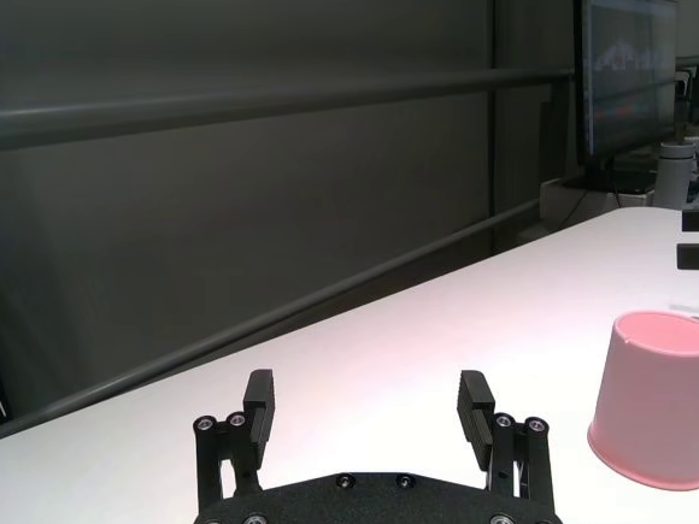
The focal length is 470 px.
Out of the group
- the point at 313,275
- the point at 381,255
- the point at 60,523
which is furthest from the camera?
the point at 381,255

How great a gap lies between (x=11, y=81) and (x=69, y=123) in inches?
8.73

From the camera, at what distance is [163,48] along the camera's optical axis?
762 millimetres

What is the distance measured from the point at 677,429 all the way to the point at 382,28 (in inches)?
41.17

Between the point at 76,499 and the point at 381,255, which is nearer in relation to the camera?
the point at 76,499

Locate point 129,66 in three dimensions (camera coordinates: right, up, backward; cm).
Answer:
(-34.9, 31.0, -73.4)

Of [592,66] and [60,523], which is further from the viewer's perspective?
[592,66]

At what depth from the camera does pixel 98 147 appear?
2.395 ft

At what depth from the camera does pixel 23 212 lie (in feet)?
2.238

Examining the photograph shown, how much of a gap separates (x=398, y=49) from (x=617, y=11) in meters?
0.489

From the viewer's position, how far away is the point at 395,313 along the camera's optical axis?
0.503 m

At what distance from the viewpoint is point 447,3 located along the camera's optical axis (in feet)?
3.968

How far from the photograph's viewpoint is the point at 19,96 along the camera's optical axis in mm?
647

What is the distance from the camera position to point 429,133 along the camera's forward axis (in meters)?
1.266

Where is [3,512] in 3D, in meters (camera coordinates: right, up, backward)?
(-0.214, -0.154, -0.287)

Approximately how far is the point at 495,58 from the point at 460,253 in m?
0.594

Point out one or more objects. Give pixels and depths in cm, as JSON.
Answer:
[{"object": "monitor", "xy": [624, 76], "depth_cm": 109.9}]

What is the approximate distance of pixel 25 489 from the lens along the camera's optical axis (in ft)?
0.994
